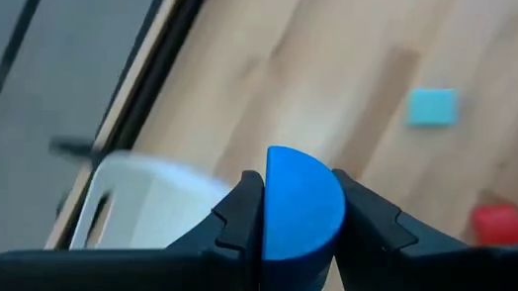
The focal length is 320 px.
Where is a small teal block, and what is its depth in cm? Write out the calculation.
Position in the image: (433, 103)
Edges: (432, 88), (432, 125)
Size in the image = 125 - 88 = 37 px
Real size ~ 3.1 cm
Distance from the camera = focal length * real size / size in the image = 320 * 3.1 / 37 = 26.8 cm
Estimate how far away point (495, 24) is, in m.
0.280
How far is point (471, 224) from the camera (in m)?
0.273
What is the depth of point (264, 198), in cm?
8.4
